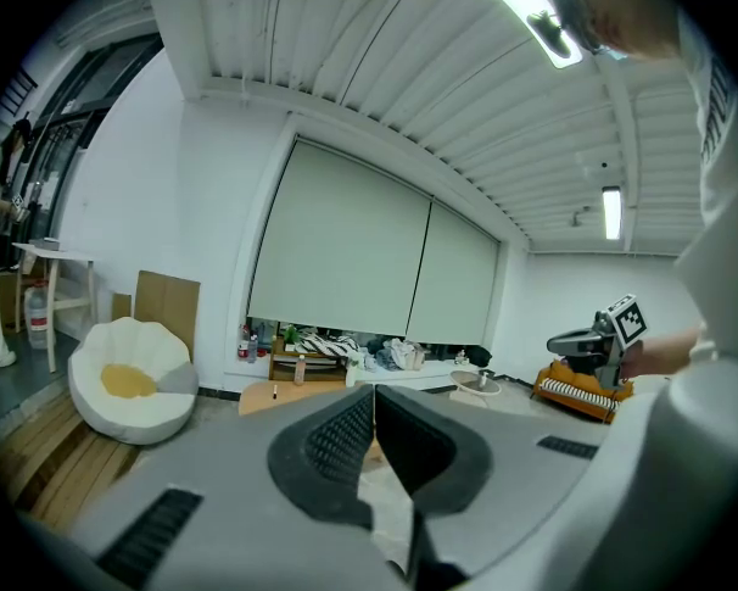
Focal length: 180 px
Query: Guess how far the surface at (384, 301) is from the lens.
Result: 6.8 ft
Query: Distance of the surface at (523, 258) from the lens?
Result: 10.2 ft
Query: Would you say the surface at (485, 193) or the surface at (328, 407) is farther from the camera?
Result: The surface at (485, 193)
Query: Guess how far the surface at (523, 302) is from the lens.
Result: 10.6 ft
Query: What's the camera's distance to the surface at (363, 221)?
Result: 6.1 ft
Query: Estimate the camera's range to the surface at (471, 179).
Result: 6.7 ft
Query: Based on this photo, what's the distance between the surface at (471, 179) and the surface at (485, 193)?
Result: 1.2 ft
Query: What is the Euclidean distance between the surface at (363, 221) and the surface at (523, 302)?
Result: 12.3 ft
